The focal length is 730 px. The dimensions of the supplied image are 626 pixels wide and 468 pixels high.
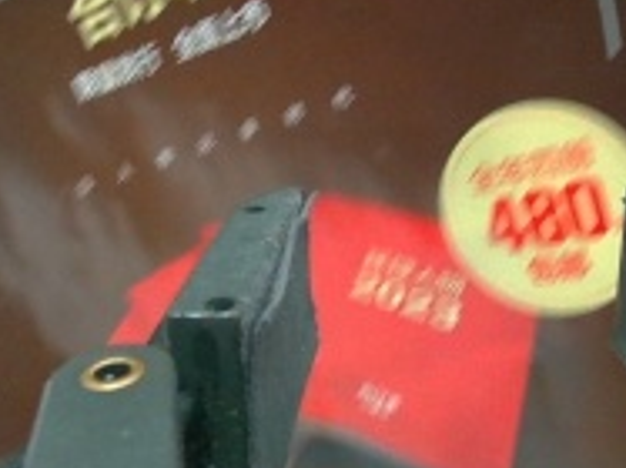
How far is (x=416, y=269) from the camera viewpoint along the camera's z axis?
0.597 ft

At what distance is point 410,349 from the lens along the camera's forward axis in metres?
0.189

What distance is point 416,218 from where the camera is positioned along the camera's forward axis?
0.178m

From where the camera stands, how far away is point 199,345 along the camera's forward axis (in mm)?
74

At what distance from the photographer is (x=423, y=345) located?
0.612 ft

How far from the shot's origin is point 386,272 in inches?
7.31

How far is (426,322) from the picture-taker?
18.5cm

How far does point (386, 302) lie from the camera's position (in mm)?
188
